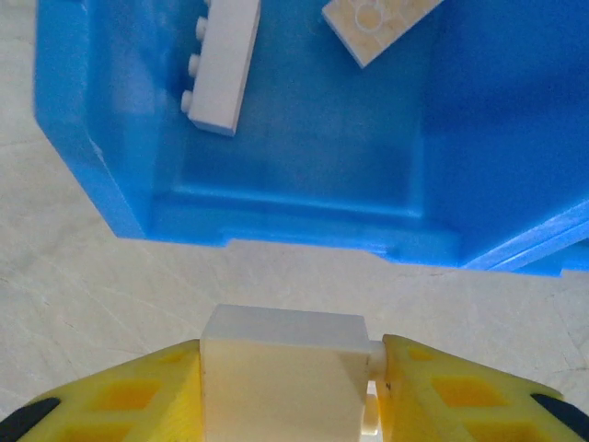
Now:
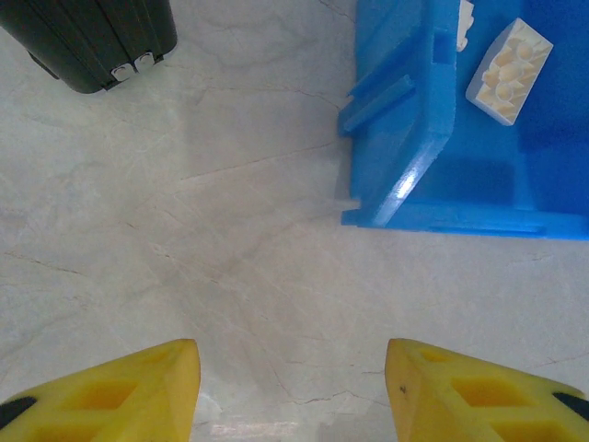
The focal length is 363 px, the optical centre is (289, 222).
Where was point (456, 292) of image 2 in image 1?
[322, 309]
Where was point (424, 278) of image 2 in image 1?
[279, 290]
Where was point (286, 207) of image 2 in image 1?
hidden
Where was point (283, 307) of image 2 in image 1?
[93, 314]
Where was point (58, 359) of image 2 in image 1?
out of view
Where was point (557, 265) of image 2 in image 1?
[463, 283]
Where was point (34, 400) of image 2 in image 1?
on the gripper
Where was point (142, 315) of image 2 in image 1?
out of view
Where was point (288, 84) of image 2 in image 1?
hidden
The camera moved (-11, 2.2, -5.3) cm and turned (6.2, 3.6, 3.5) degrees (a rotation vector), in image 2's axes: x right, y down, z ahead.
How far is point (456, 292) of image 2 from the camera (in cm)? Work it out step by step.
Same point in image 1: (322, 309)
Lens distortion: small
Without the rotation = (322, 309) rotated by (-6.2, -3.6, -3.5) degrees = (306, 350)
Disparity in x = 306 - 456 = -150 px
Pixels from centre = 306 - 289 = 17 px
Depth = (focal length · move right - pixels from centre · move ahead) / disparity = (363 · (-11) - 17 · (-5.3)) / (-150) = (-3993 - (-90.1)) / (-150) = -3902.9 / (-150) = 26.0 cm
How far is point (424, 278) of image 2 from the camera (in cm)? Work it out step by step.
Same point in image 1: (279, 290)
Lens distortion: small
Without the rotation = (279, 290) rotated by (-6.2, -3.6, -3.5) degrees = (261, 333)
Disparity in x = 261 - 424 = -163 px
Pixels from centre = 261 - 289 = -28 px
Depth = (focal length · move right - pixels from centre · move ahead) / disparity = (363 · (-11) - (-28) · (-5.3)) / (-163) = (-3993 - 148.4) / (-163) = -4141.4 / (-163) = 25.4 cm
